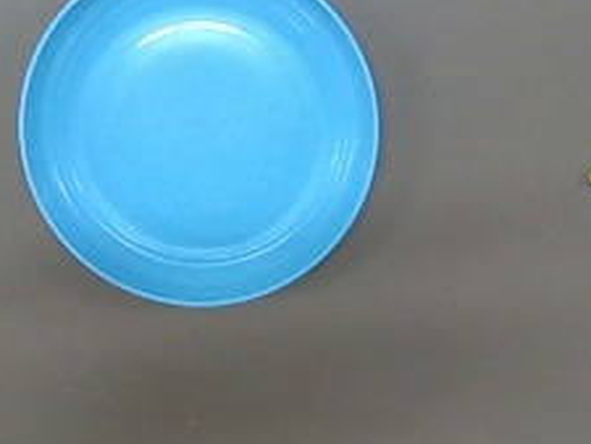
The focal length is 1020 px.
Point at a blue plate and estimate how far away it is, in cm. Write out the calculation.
Position in the image: (200, 130)
Opposite edges: (17, 128), (379, 128)
Size in pixels = 379 - 17 = 362 px
Physical size: about 20.0 cm
Distance = focal length * physical size / size in pixels = 1020 * 20.0 / 362 = 56.4 cm
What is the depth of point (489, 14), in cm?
57.3
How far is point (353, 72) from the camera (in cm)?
55.9
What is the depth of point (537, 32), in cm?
57.5
